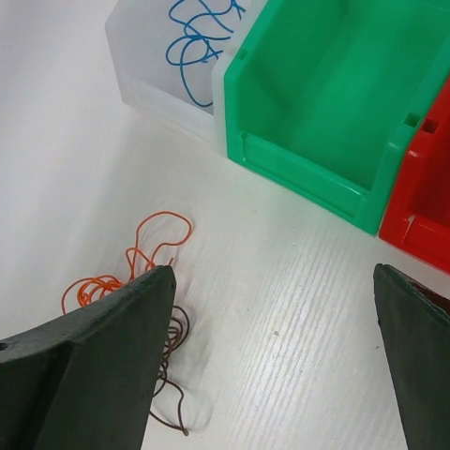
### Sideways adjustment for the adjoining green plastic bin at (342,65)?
right: 2.1in

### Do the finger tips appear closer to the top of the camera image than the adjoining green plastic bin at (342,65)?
nope

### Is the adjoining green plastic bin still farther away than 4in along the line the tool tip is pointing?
yep

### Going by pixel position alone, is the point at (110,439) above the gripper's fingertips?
nope

